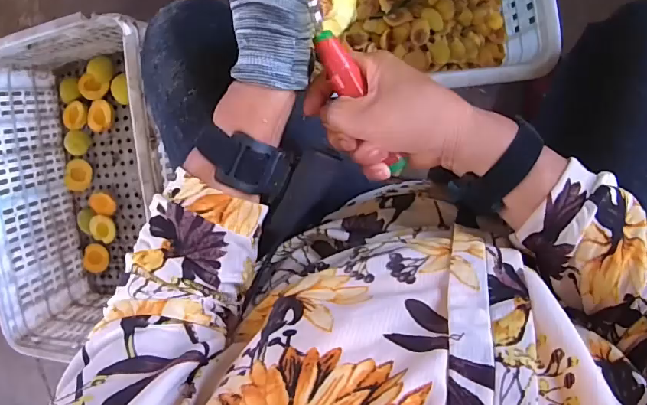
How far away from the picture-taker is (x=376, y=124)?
296 millimetres

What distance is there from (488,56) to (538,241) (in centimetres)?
43.7

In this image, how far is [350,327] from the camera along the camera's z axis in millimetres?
248

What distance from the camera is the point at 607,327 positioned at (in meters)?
0.272

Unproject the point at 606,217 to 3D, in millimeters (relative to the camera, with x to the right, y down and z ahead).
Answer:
(180, 16, 261)

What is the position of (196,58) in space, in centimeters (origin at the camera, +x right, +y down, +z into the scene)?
(-11.0, -12.5, 38.7)

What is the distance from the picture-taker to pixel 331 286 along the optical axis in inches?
11.77

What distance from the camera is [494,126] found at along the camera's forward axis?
0.931ft

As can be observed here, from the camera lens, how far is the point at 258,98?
11.86 inches

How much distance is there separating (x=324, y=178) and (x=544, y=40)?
0.332 m

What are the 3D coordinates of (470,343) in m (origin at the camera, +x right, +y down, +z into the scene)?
(0.076, 0.072, 0.225)

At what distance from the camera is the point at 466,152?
11.54 inches

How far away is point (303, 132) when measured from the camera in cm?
33.9

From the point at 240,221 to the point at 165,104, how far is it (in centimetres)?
15.2

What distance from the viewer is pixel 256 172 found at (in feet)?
1.042
